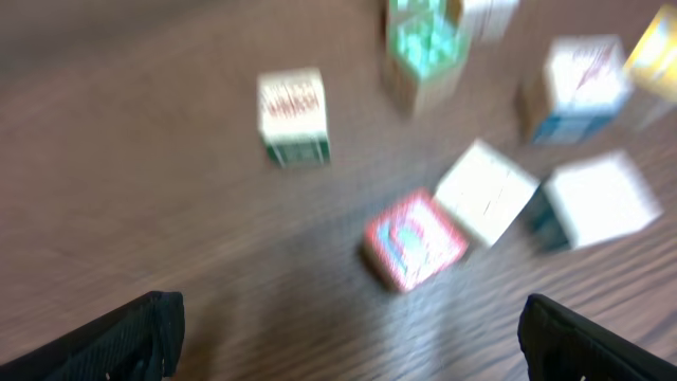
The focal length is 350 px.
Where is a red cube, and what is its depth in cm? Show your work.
Location: (415, 242)
Edges: (389, 209), (434, 273)
Size in the image = sqrt((434 - 389)^2 + (273 - 209)^2) = 78 px
Real size: about 3.0 cm
Depth = focal length * real size / size in the image = 350 * 3.0 / 78 = 13.5 cm
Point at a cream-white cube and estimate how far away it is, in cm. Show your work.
Location: (488, 186)
Edges: (453, 166), (516, 216)
Size in the image = sqrt((516 - 453)^2 + (216 - 166)^2) = 80 px
Real size: about 3.1 cm
Depth = focal length * real size / size in the image = 350 * 3.1 / 80 = 13.6 cm
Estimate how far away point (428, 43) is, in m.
0.160
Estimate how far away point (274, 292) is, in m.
0.160
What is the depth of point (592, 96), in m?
0.146
